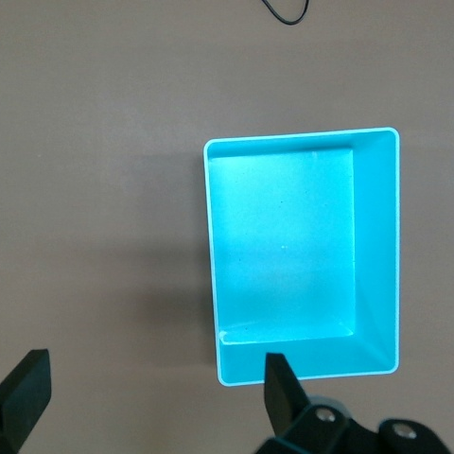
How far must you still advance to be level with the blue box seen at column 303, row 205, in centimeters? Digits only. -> 39.3
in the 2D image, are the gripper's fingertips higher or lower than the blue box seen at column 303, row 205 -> lower
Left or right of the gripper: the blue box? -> right
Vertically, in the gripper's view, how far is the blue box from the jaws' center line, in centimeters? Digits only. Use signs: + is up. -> 4.9
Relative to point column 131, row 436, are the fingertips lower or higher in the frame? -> higher
